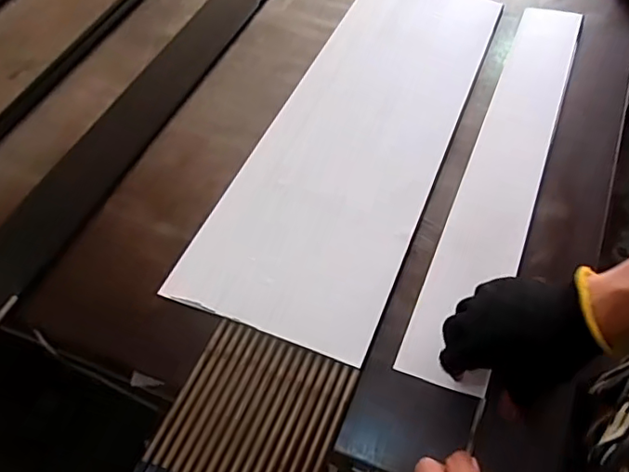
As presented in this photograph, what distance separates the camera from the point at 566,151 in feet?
2.081

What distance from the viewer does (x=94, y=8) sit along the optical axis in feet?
2.968

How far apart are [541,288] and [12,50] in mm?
828

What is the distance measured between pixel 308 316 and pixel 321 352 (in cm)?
3.9

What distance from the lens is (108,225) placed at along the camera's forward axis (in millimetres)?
680

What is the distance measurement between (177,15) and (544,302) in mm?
701

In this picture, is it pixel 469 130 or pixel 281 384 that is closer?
pixel 281 384

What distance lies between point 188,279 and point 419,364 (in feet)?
0.845

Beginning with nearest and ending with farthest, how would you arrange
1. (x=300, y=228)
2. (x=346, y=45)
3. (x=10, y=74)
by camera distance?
(x=300, y=228)
(x=346, y=45)
(x=10, y=74)

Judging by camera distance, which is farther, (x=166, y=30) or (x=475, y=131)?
(x=166, y=30)

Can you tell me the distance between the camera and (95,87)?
81.8cm

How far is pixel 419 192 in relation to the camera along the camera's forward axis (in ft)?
2.095

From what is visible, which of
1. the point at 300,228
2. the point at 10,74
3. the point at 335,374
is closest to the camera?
the point at 335,374

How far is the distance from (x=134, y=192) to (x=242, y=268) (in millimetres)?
190

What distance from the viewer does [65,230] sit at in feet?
2.203

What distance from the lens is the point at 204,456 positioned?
0.541m

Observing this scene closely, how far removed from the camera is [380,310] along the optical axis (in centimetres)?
57.3

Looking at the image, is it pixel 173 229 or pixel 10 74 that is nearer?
pixel 173 229

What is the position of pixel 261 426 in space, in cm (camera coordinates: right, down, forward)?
(-4.3, 17.1, 54.3)

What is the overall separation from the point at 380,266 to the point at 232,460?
0.226 meters

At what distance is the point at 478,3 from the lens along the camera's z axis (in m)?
0.759

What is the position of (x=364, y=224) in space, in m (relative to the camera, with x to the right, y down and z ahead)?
(0.060, -0.014, 0.629)

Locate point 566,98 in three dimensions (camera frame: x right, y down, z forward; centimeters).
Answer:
(34.2, -18.4, 68.1)
